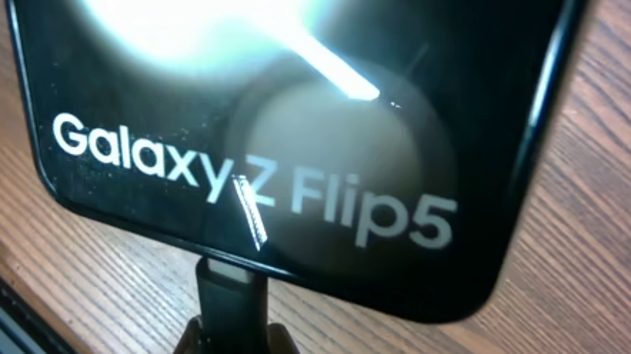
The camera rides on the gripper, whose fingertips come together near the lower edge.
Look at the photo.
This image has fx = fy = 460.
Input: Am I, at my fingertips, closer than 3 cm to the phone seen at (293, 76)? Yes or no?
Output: no
